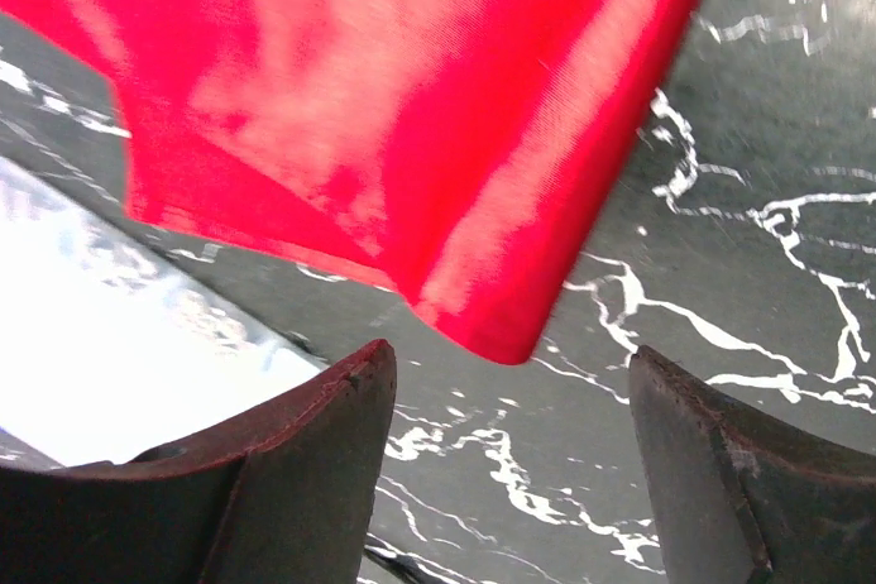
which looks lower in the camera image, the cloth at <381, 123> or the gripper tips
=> the gripper tips
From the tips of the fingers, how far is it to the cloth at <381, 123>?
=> 9.0 centimeters
